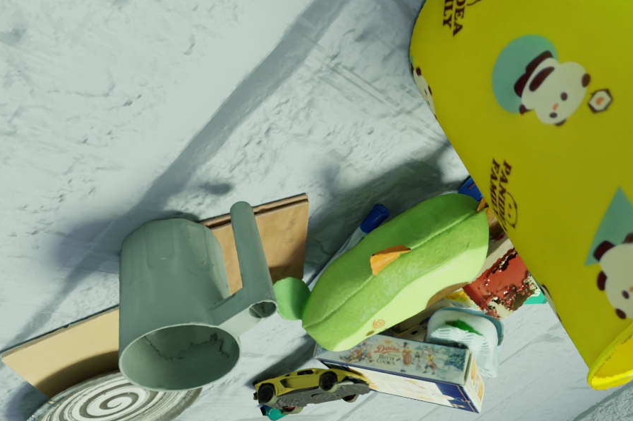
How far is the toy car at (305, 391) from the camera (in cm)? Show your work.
Endpoints: (256, 400), (365, 376)
Actual size ≈ 13.8 cm
Apparent size = √((365 - 256)² + (400 - 376)²) = 112 px
Focal length ≈ 650 px
Distance = focal length · actual size / apparent size = 650 · 13.8 / 112 = 80.1 cm
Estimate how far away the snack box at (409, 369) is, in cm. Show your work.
Endpoints: (315, 347), (483, 383)
Actual size ≈ 21.4 cm
Apparent size = √((483 - 315)² + (383 - 347)²) = 172 px
Distance = focal length · actual size / apparent size = 650 · 21.4 / 172 = 80.9 cm
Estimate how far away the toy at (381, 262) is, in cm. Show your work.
Endpoints: (286, 319), (486, 210)
Actual size ≈ 20.8 cm
Apparent size = √((486 - 286)² + (319 - 210)²) = 228 px
Distance = focal length · actual size / apparent size = 650 · 20.8 / 228 = 59.3 cm
